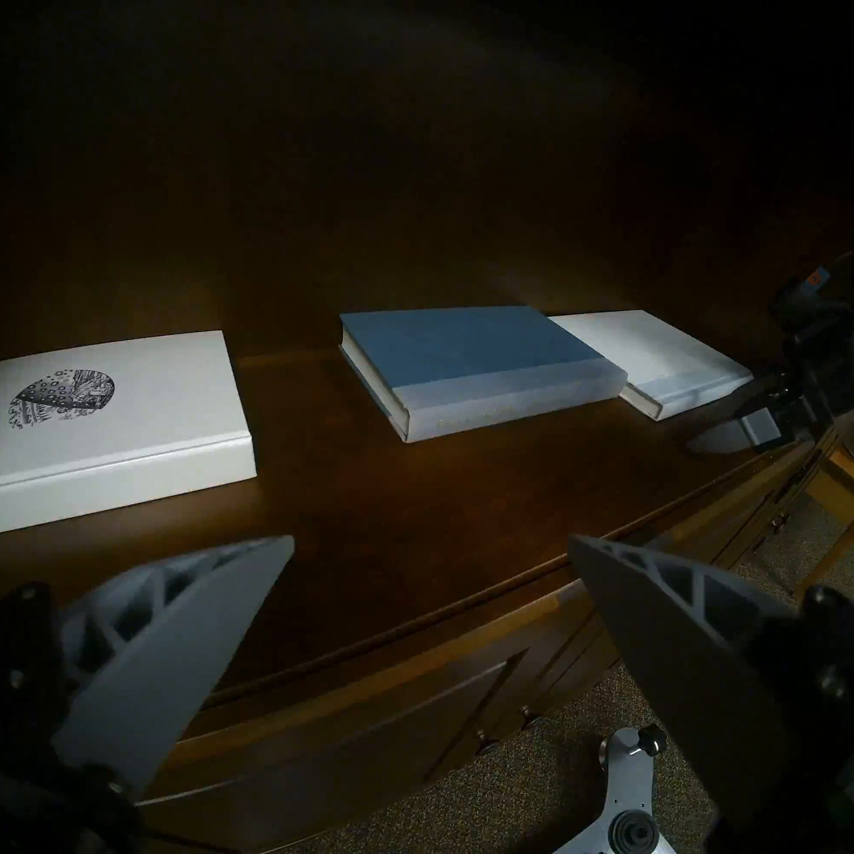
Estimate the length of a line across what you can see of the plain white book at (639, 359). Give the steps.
Physical span ≈ 20.5 cm
Edge pixels: (563, 315), (713, 401)
Span in pixels = √((713 − 563)² + (401 − 315)²) = 173 px
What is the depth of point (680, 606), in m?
0.07
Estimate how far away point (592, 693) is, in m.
0.89
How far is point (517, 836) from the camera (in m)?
0.65
